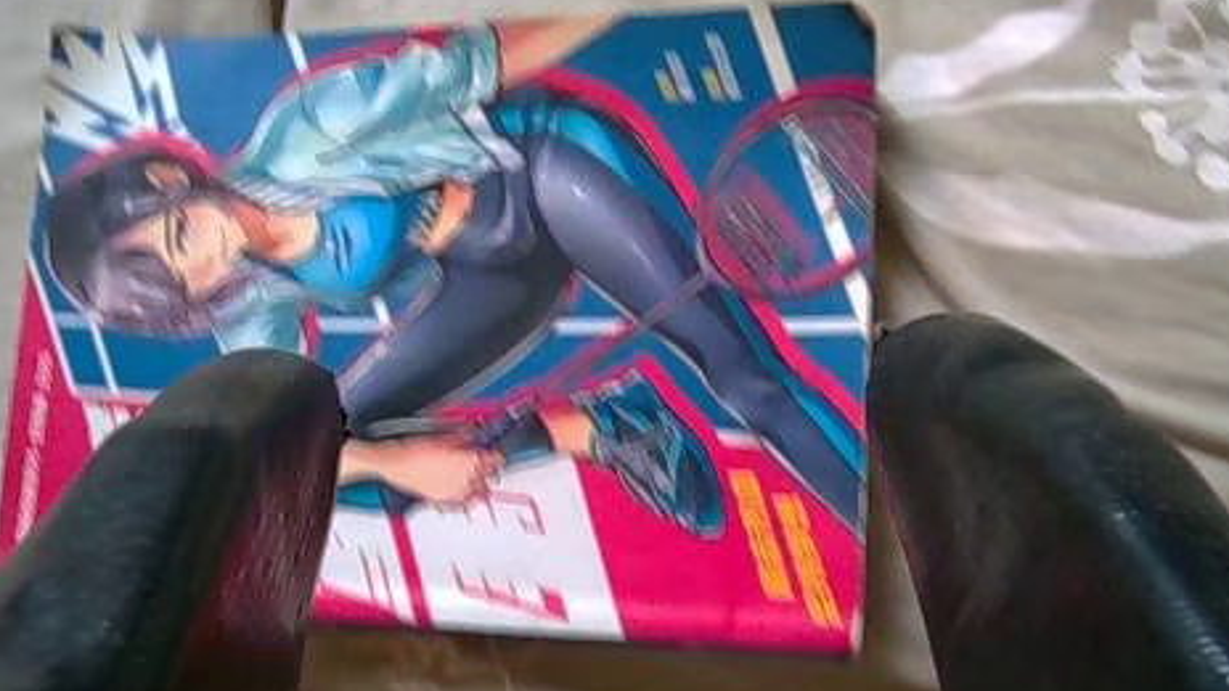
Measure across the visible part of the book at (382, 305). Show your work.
Real size ~ 20.6 cm
Opposite edges: (24, 288), (870, 330)
Size in pixels = sqrt((870 - 24)**2 + (330 - 288)**2) = 847 px
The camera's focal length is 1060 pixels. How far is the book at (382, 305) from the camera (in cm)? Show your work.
Depth = focal length * real size / size in pixels = 1060 * 20.6 / 847 = 25.8 cm
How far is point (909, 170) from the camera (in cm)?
25.0
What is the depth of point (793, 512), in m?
0.232
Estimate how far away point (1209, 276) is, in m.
0.237
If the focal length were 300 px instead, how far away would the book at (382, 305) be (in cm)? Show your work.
Depth = focal length * real size / size in pixels = 300 * 20.6 / 847 = 7.3 cm
